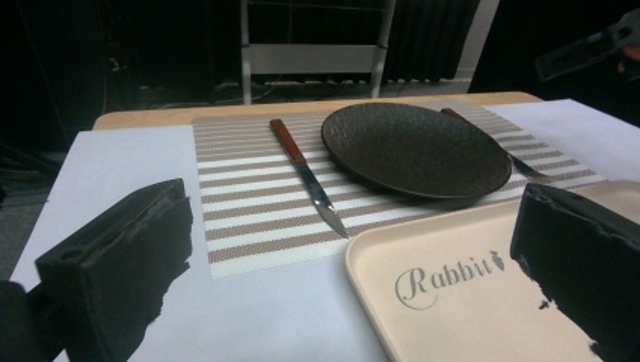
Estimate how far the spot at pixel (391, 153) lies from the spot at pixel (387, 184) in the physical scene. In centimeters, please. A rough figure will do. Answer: 9 cm.
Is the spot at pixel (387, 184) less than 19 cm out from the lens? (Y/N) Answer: N.
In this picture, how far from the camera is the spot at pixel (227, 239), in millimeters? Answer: 254 mm.
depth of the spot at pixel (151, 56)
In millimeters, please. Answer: 1675 mm.
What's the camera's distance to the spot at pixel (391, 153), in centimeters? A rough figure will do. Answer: 37 cm.
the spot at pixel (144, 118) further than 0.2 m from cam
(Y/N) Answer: Y.
